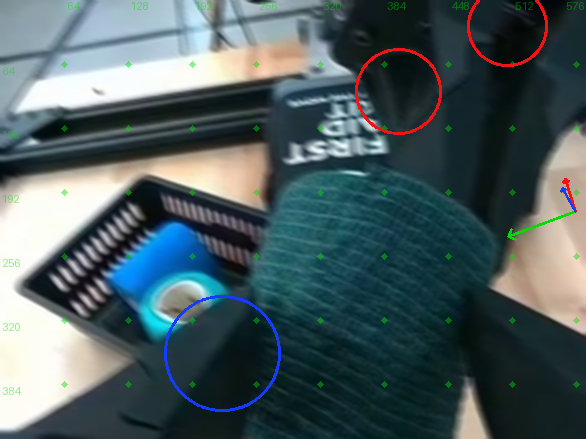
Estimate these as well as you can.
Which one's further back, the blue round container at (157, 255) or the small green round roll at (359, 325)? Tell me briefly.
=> The blue round container lies farther out.
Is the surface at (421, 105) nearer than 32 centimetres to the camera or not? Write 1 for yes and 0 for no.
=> 1
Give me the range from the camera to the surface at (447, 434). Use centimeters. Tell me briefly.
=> I'd say 10.5 centimetres.
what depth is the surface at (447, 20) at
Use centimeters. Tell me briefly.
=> 12.5 centimetres.
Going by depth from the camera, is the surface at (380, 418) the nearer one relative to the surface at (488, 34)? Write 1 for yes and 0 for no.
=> 1
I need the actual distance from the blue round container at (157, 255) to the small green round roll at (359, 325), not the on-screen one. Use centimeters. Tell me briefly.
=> 26.4 centimetres
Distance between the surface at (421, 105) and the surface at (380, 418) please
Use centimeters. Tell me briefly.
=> About 6.9 centimetres apart.
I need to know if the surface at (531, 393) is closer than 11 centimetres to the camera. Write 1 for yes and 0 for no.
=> 1
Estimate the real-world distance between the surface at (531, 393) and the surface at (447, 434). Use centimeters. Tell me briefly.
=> Just about 3.1 centimetres.
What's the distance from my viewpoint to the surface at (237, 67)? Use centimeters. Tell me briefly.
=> It's about 59.2 centimetres away.
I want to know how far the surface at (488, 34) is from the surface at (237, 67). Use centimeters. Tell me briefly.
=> Somewhere around 49.1 centimetres.
